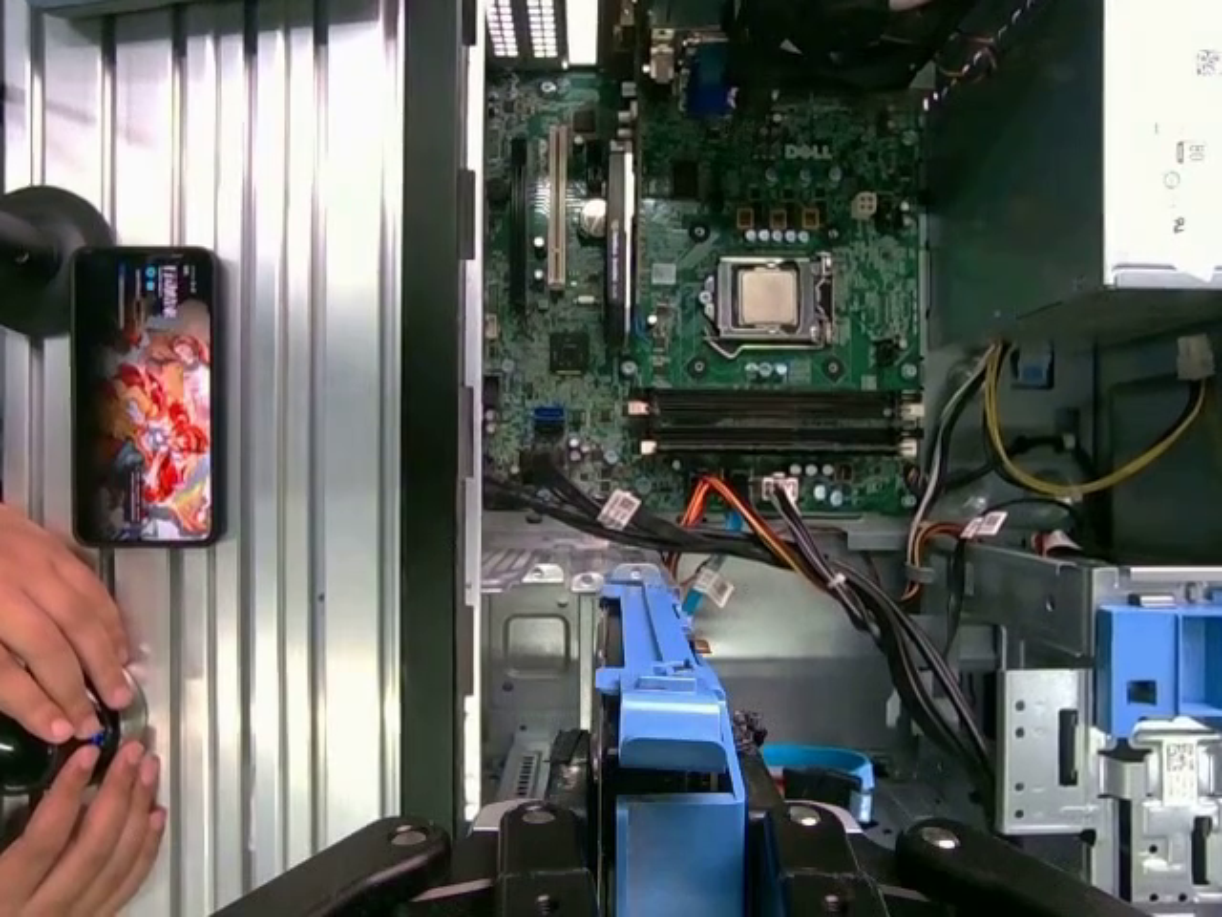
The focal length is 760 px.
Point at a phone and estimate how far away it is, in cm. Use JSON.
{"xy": [146, 304], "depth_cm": 41.2}
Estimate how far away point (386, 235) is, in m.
0.429
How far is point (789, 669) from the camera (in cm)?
43.6
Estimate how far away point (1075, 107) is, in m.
0.296
